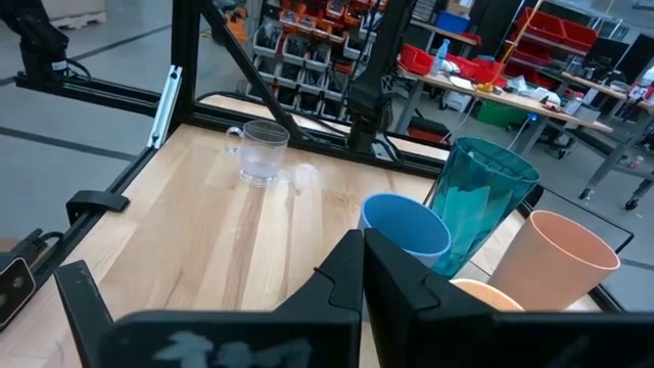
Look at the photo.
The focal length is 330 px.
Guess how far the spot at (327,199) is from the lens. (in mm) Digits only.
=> 554
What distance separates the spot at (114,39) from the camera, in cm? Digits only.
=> 335.5
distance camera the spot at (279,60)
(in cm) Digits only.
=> 209.6
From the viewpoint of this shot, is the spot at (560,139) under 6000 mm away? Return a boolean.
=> true
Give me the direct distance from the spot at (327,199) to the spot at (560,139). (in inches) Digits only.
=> 183.3
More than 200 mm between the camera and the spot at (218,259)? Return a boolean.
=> true
